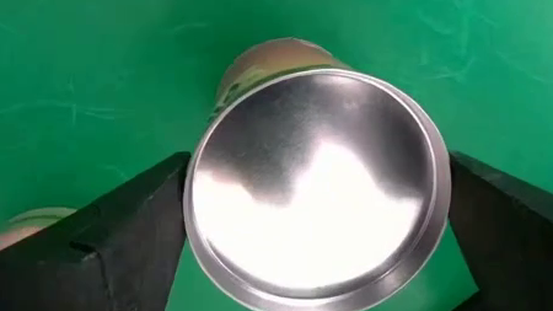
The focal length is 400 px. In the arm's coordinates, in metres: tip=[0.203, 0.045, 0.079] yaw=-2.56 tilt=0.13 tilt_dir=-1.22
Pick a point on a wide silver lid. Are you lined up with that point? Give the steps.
Wide silver lid: at (318, 194)
Where the gripper would land: (327, 175)
Offset right in the image ≈ -0.004 m
Offset up in the image ≈ -0.004 m
Image right, in the arm's axes = (cos(yaw), sin(yaw)) = (cos(-2.56), sin(-2.56)) = (-0.836, -0.549)
Image up, in the arm's axes = (-sin(yaw), cos(yaw)) = (0.549, -0.836)
Move = offset right × image right + offset up × image up = -0.004 × (-0.836, -0.549) + (-0.004) × (0.549, -0.836) = (0.001, 0.006) m
Goal = tip + move = (0.203, 0.045) + (0.001, 0.006) = (0.204, 0.051) m
Length of the move = √(0.001² + 0.006²) = 0.006 m
Lined up (within 0.02 m)? 0.006 < 0.02, so yes
